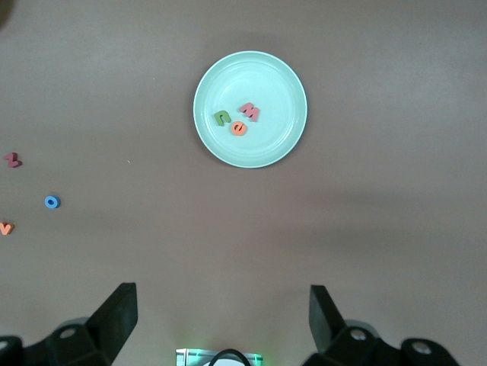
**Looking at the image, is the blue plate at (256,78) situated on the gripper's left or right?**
right

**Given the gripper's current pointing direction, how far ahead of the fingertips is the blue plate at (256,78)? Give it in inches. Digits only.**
15.0

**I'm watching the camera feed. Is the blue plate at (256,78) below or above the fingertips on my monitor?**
above

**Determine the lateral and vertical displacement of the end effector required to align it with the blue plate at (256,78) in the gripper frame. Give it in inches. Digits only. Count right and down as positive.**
(1.3, -8.0)

